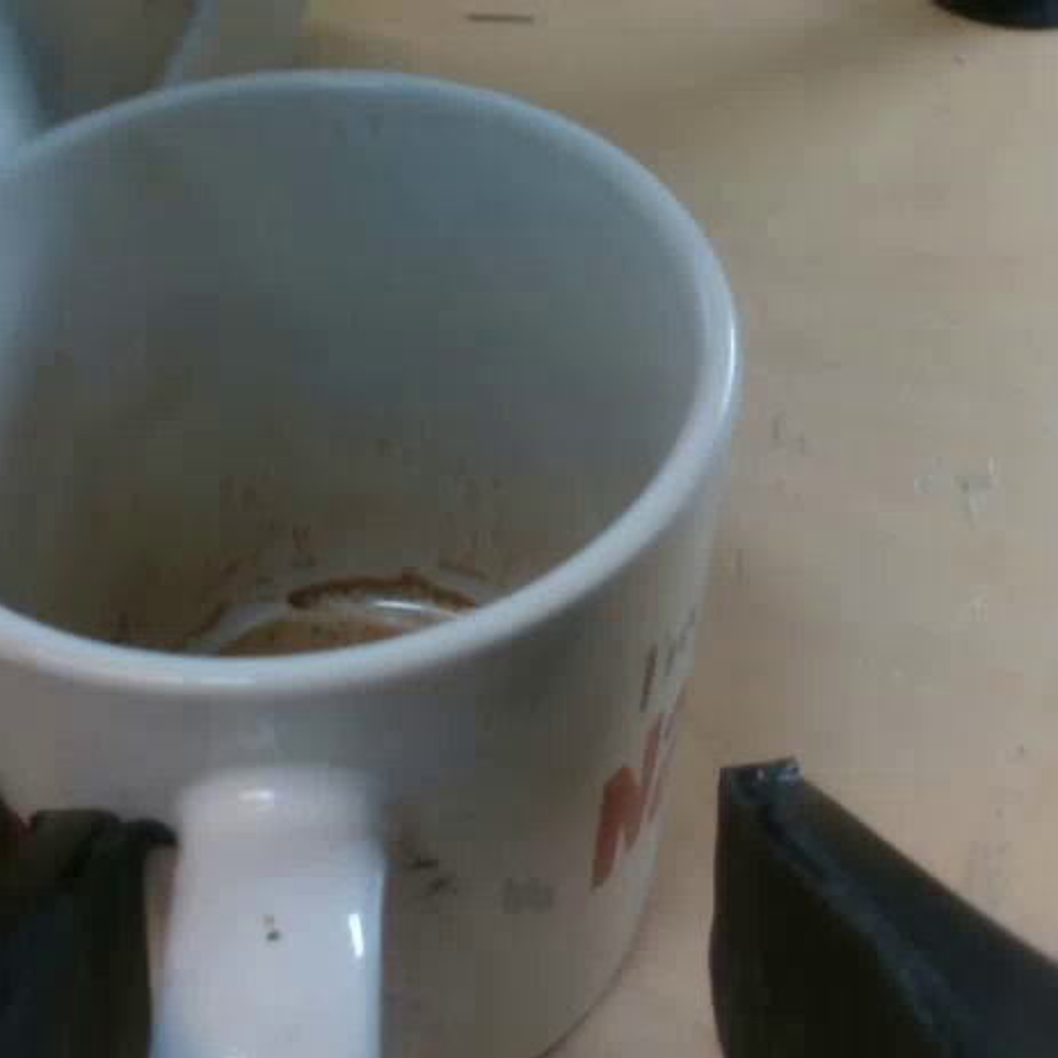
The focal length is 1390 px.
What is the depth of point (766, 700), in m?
0.214
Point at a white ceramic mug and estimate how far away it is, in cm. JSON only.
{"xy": [318, 325], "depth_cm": 16.8}
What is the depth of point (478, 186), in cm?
15.2
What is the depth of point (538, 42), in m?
0.335
